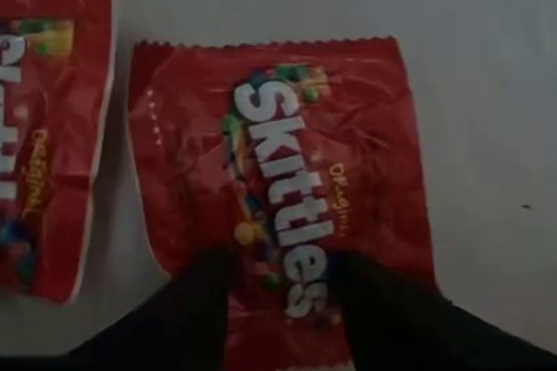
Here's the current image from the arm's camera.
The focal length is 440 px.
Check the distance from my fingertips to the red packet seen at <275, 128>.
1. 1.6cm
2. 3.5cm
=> 2. 3.5cm
